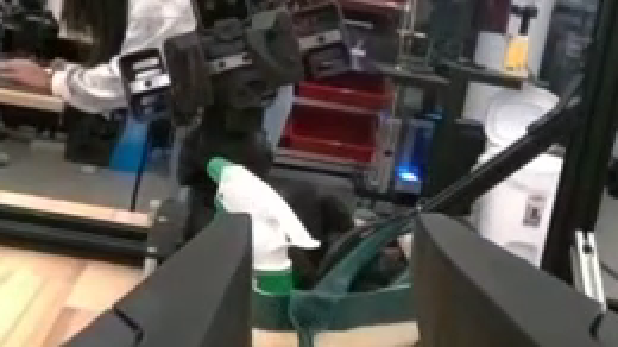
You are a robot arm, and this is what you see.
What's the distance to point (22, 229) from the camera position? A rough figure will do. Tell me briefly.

Point (22, 229) sits about 76 centimetres away.

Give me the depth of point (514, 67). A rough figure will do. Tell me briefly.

Its depth is about 385 centimetres.

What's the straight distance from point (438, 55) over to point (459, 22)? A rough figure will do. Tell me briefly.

About 23 centimetres, straight-line.

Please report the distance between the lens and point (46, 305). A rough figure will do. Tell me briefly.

Roughly 64 centimetres from the viewpoint.

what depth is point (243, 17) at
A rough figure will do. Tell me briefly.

It's about 62 centimetres away.

